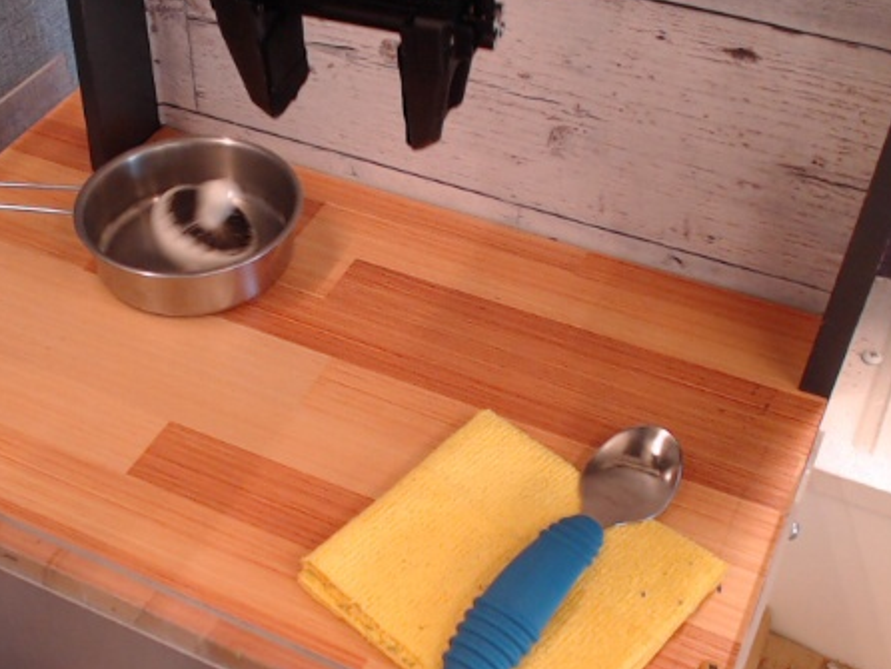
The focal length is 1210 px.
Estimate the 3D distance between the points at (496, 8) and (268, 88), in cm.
8.4
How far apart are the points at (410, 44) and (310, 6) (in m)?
0.039
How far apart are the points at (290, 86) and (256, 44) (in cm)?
3.3
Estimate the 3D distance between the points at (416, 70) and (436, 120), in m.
0.021
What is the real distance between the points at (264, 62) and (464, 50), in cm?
6.5
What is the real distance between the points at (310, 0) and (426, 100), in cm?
4.8
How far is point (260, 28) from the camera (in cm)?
39.0
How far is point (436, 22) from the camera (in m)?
0.357
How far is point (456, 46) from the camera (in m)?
0.370
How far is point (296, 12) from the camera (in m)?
0.386
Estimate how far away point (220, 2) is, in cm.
38.3
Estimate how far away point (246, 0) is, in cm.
37.8
